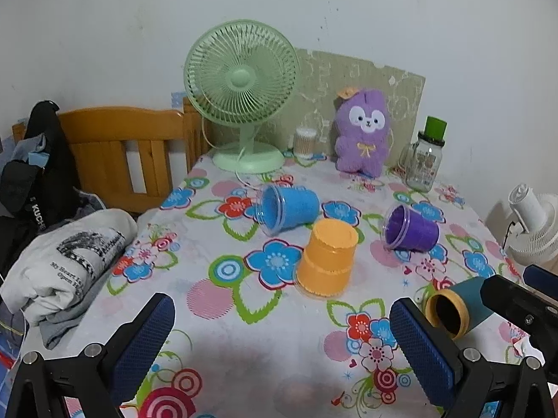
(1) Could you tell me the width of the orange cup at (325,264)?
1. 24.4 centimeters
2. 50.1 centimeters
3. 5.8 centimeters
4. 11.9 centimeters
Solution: 3
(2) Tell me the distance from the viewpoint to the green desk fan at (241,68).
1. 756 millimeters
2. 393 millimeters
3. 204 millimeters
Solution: 2
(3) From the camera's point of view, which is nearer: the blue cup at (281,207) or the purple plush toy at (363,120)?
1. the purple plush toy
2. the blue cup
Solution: 2
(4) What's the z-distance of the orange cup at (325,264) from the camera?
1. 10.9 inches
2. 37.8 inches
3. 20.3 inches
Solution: 1
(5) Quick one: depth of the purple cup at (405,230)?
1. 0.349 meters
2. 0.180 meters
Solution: 1
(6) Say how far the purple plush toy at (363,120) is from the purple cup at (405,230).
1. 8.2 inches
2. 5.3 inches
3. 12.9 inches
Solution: 3
